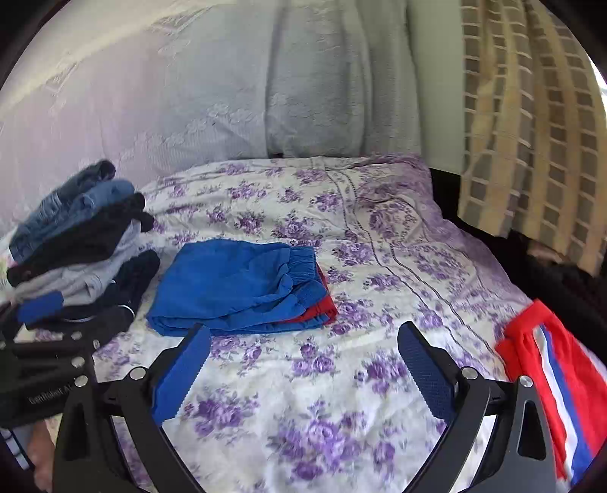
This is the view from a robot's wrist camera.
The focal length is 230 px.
- depth from camera for the thick elastic waistband located at [304, 266]
Answer in centimetres. A rough figure will do. Answer in a sentence.
- Along the camera's viewing axis, the thick elastic waistband located at [304, 266] is 27cm out.
- What is the direct line distance between the thick elastic waistband located at [304, 266] and the bedsheet located at [342, 379] (centimetres)? A rough figure will do. Answer in a sentence.
- The direct distance between the thick elastic waistband located at [304, 266] and the bedsheet located at [342, 379] works out to 13cm.
- Pixel [224, 80] or the bedsheet located at [342, 379], farther from camera? Answer in a sentence.
- Between the bedsheet located at [342, 379] and pixel [224, 80], the one that lies farther from the camera is pixel [224, 80].
- Please estimate how far pixel [392, 204] lies from pixel [224, 80]. Answer in centimetres. A rough figure will do. Answer in a sentence.
- Pixel [224, 80] lies at a distance from pixel [392, 204] of about 49cm.
